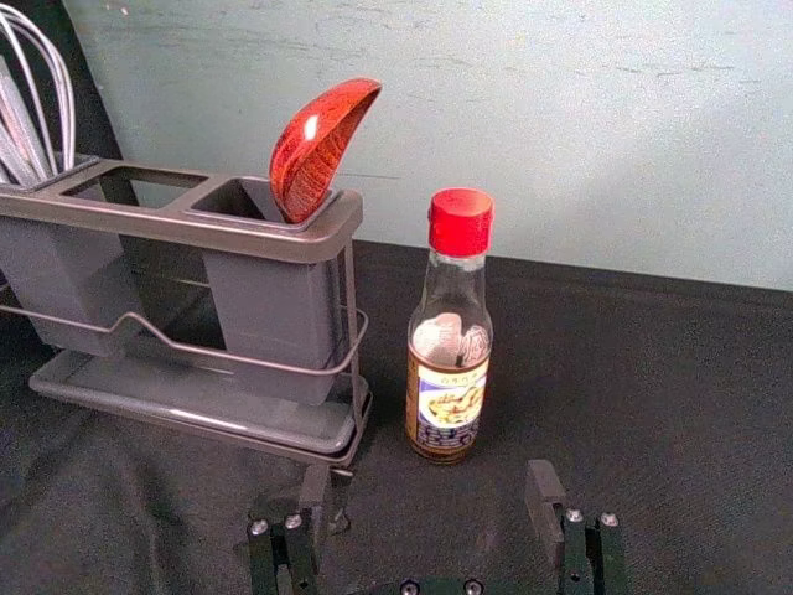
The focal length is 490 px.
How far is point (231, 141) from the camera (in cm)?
83.0
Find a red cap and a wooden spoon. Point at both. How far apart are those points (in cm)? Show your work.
Red cap: pixel (461, 211), depth ≈ 21.4 cm
Wooden spoon: pixel (312, 143), depth ≈ 17.1 cm
Gap in the image plane ≈ 6.0 cm
Depth gap = 21.4 - 17.1 = 4.3 cm
Total distance = √(gap in the image plane² + depth gap²) = √(6.0² + 4.3²) = 7.4 cm
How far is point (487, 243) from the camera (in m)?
0.227
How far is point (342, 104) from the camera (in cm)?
17.2
